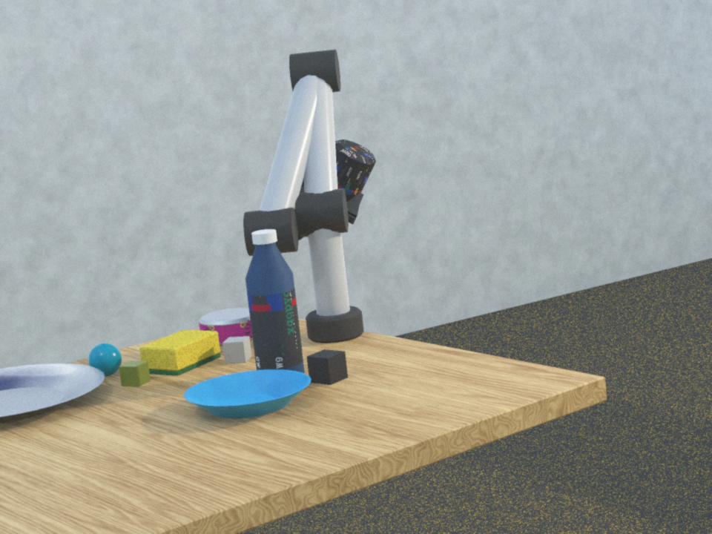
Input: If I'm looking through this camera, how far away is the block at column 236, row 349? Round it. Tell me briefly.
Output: Estimated at 218 centimetres.
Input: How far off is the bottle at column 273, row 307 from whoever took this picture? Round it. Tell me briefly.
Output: That's 205 centimetres.
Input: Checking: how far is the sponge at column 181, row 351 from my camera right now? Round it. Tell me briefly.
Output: About 216 centimetres from the camera.
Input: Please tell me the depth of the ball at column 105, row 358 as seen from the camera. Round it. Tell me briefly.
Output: The depth is 217 centimetres.
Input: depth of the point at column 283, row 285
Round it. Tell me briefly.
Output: The point at column 283, row 285 sits about 206 centimetres away.
